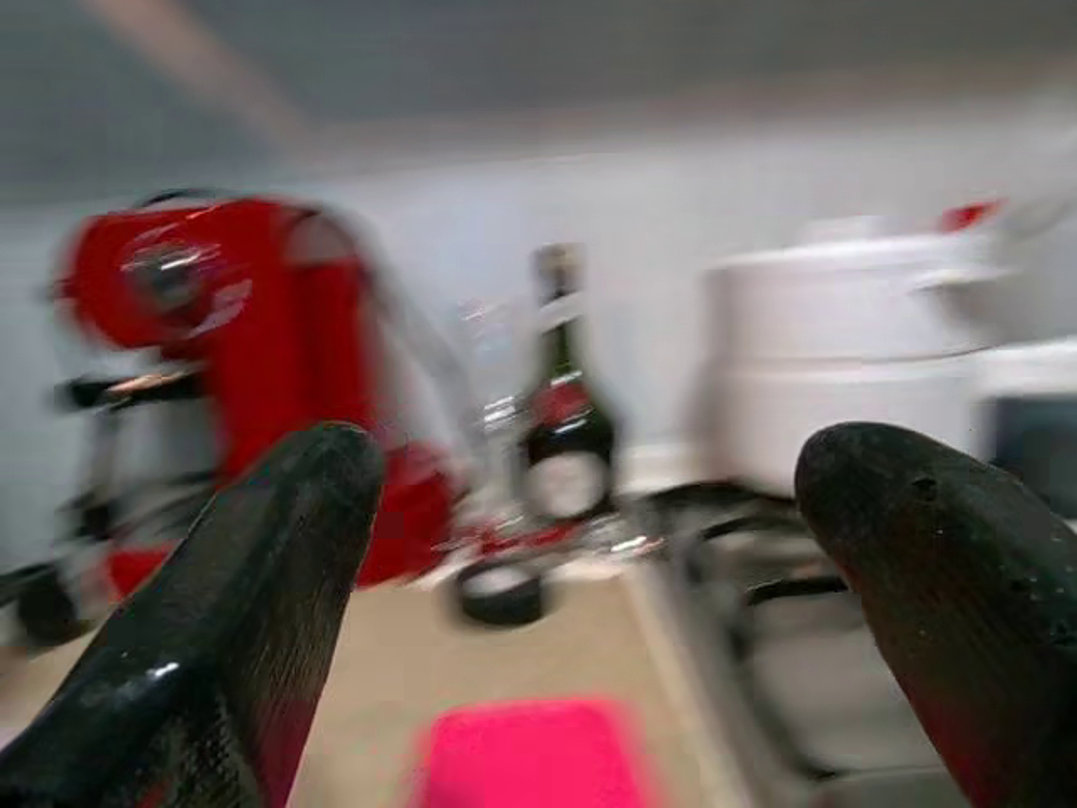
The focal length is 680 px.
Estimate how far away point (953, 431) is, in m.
0.446
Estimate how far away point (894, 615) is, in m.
0.080
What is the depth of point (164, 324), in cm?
45.7
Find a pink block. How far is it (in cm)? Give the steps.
Location: (530, 753)
Endpoints: (423, 753), (641, 753)
Apparent span = 641 - 423 = 218 px
Actual span ≈ 6.3 cm
Depth = focal length × actual span / apparent span = 680 × 6.3 / 218 = 19.7 cm
